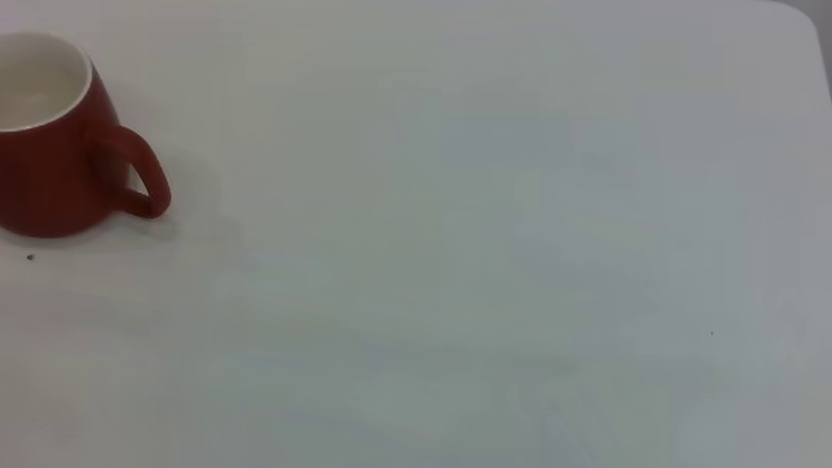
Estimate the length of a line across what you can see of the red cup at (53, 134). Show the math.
Real size ≈ 10.8 cm
Opposite edges: (33, 34), (73, 233)
Apparent size = sqrt((73 - 33)^2 + (233 - 34)^2) = 203 px
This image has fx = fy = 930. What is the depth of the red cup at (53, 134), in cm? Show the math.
Depth = focal length * real size / apparent size = 930 * 10.8 / 203 = 49.5 cm
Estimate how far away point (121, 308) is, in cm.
52.5
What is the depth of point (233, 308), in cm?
53.0
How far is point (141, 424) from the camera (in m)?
0.490
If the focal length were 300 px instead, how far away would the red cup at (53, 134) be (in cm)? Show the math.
Depth = focal length * real size / apparent size = 300 * 10.8 / 203 = 16.0 cm
